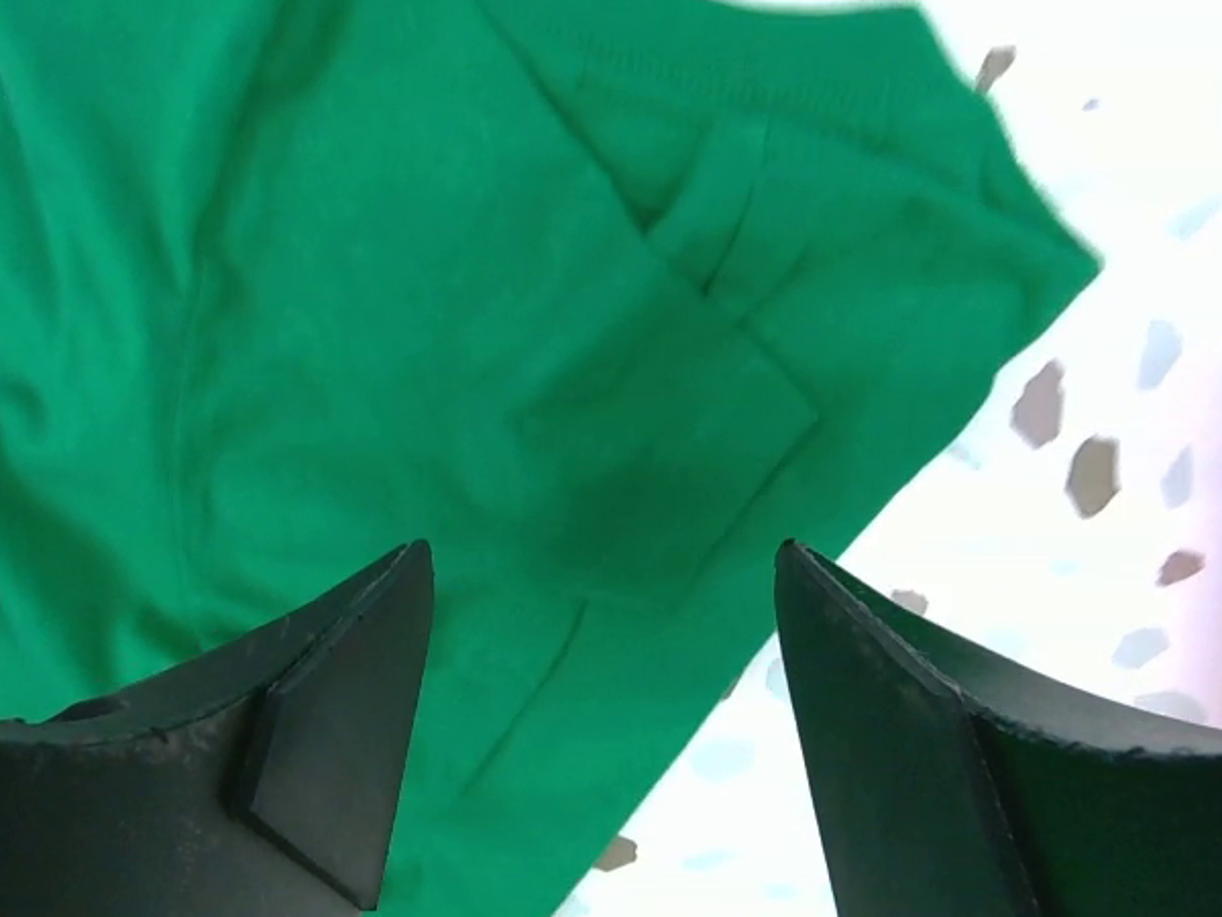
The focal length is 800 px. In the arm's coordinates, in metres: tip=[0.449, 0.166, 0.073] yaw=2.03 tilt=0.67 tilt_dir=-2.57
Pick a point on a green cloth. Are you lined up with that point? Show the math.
Green cloth: pixel (595, 280)
Spot straight below the gripper: (624, 490)
Offset right in the picture ≈ -0.006 m
Offset up in the picture ≈ 0.052 m
Picture right, in the arm's axes = (cos(yaw), sin(yaw)) = (cos(2.03), sin(2.03)) = (-0.443, 0.896)
Picture up, in the arm's axes = (-sin(yaw), cos(yaw)) = (-0.896, -0.443)
Move = offset right × picture right + offset up × picture up = -0.006 × (-0.443, 0.896) + 0.052 × (-0.896, -0.443) = (-0.044, -0.028) m
New position = tip + move = (0.449, 0.166) + (-0.044, -0.028) = (0.405, 0.138) m
Distance to move = √((-0.044)² + (-0.028)²) = 0.052 m
Lined up (within 0.02 m)? 0.052 ≥ 0.02, so no
